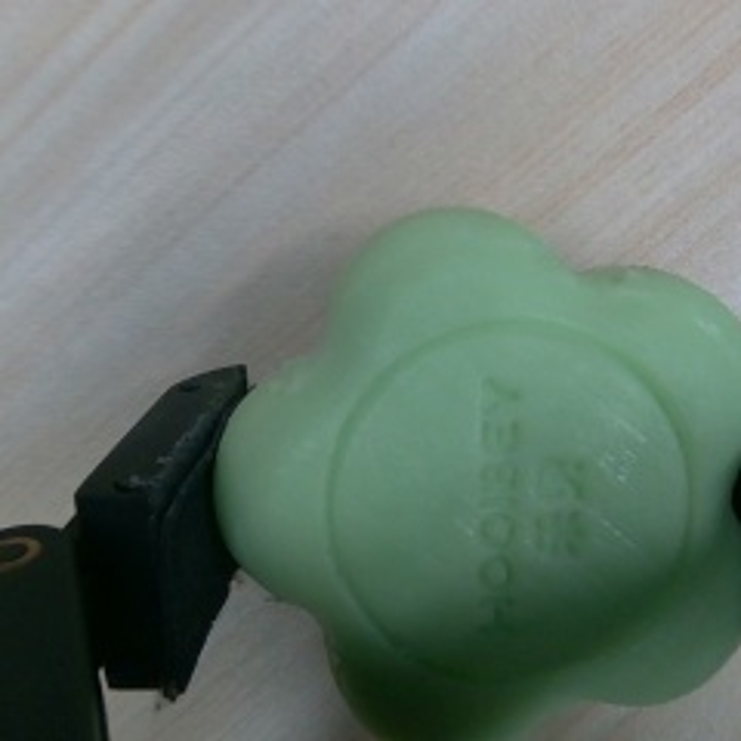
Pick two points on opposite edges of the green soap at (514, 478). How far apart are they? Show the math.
Physical span ~ 5.7 cm
Edges: (217, 463), (729, 489)
Span in the image = sqrt((729 - 217)**2 + (489 - 463)**2) = 513 px
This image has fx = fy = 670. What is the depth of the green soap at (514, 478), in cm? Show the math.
Depth = focal length * physical span / span in the image = 670 * 5.7 / 513 = 7.4 cm
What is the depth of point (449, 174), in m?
0.110
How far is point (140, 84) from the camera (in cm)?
10.9
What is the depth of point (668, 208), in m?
0.111
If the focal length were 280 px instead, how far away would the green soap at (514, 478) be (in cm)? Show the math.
Depth = focal length * physical span / span in the image = 280 * 5.7 / 513 = 3.1 cm
